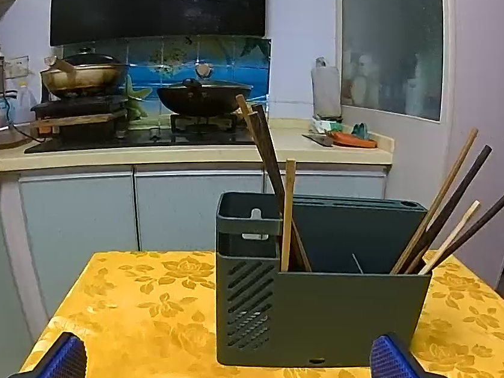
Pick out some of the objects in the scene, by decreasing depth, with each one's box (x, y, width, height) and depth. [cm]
- black gas stove: [25, 115, 228, 38], 125.8 cm
- orange plate: [329, 132, 49, 17], 108.9 cm
- black wok: [157, 79, 95, 39], 107.6 cm
- dark green utensil holder: [216, 193, 215, 175], 33.7 cm
- wooden chopstick: [404, 145, 88, 129], 32.7 cm
- wooden chopstick: [236, 94, 76, 178], 28.9 cm

